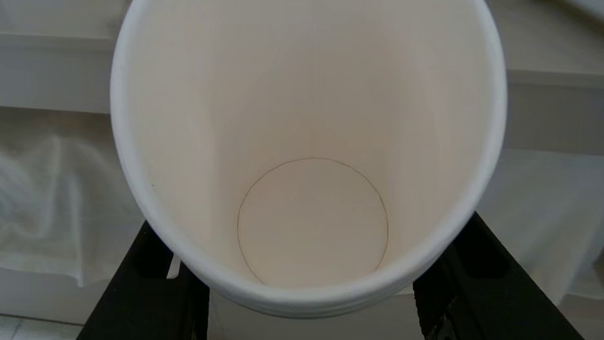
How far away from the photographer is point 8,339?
40.63 inches

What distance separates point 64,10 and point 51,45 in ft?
0.151

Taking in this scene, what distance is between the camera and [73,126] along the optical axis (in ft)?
2.235

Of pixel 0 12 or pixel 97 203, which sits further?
pixel 97 203

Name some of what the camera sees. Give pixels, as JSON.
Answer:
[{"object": "cup", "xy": [308, 103]}]

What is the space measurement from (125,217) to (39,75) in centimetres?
36.9

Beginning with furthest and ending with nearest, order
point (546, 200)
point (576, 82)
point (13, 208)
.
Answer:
point (13, 208) → point (546, 200) → point (576, 82)

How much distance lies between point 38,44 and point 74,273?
0.514 meters

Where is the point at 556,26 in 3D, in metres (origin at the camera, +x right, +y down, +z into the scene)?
(0.238, -0.135, 0.415)

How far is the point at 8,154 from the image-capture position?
27.08 inches

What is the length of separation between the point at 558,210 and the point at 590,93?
13.11 inches

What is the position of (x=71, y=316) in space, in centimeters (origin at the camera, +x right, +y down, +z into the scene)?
(-57.2, 36.2, 99.4)

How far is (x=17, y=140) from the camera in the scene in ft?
2.261

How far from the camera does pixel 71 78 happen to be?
1.384ft

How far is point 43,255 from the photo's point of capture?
76.1 cm

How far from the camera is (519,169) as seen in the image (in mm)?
609

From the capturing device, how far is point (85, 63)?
0.405m

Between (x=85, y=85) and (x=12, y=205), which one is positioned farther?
(x=12, y=205)
